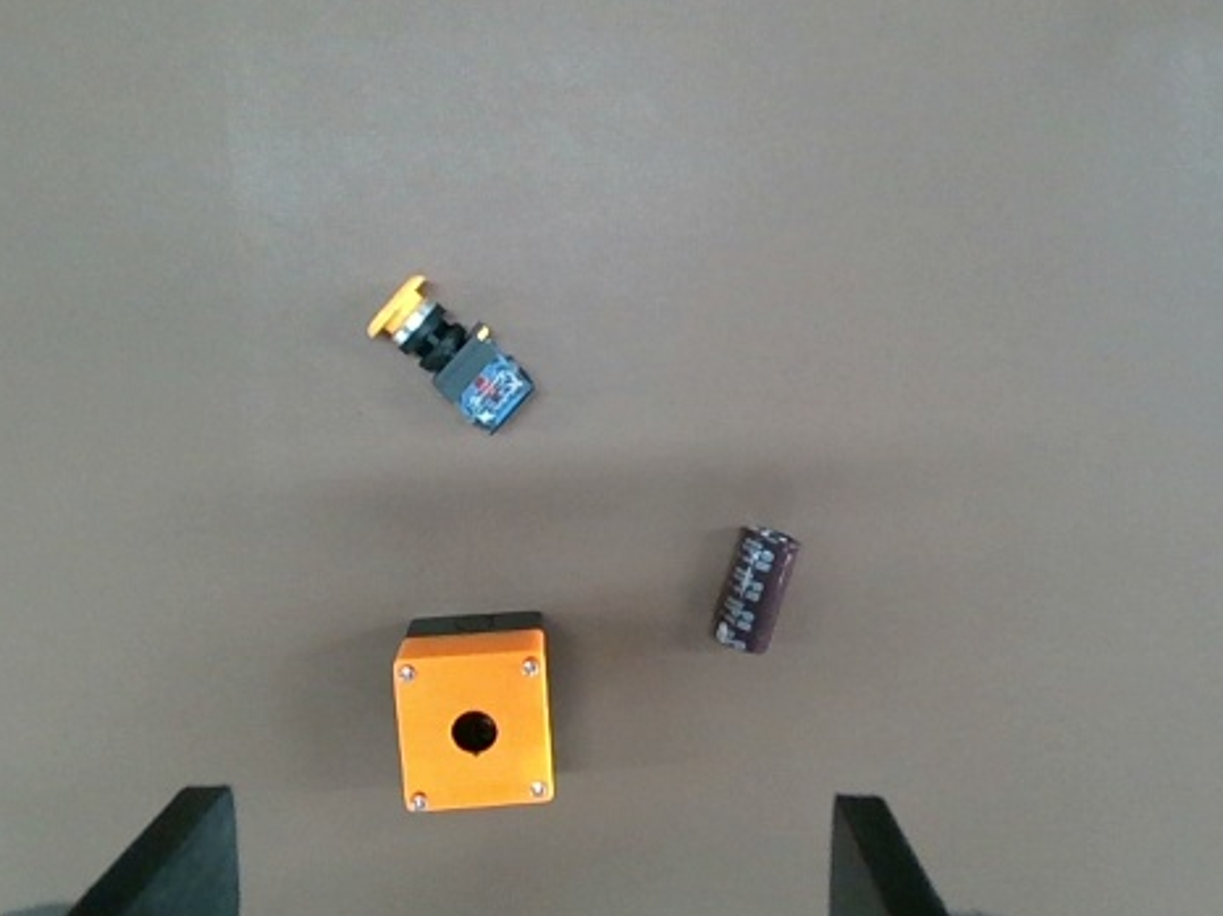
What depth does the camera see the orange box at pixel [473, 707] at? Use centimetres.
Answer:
Approximately 48.3 centimetres.
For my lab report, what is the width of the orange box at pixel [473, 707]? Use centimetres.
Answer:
Approximately 7.1 centimetres.
